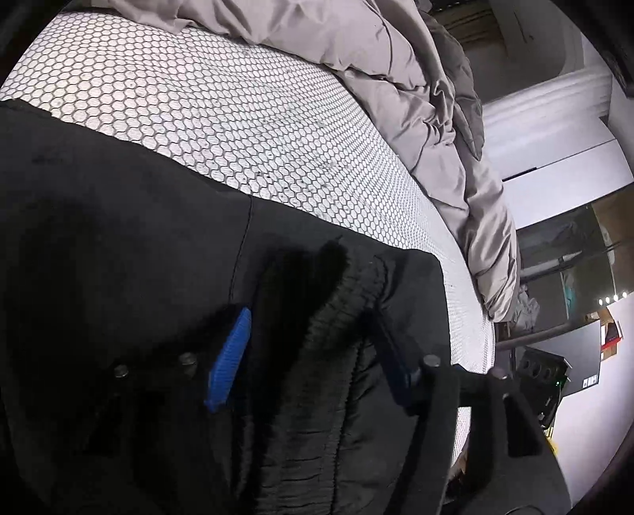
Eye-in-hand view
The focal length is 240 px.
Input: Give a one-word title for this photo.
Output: Laundry
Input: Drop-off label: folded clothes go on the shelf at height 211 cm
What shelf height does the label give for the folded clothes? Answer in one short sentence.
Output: The label gives a shelf height of 211 cm.
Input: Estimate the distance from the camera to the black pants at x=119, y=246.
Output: 8.7 centimetres
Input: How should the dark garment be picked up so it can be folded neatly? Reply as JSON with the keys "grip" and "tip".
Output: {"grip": "pinch the fabric at an edge", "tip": "lift slowly and smooth out the creases before folding"}
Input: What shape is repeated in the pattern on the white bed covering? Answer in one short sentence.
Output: The pattern is made of small hexagons, like a honeycomb.
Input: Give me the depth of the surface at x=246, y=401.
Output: 10.6 centimetres
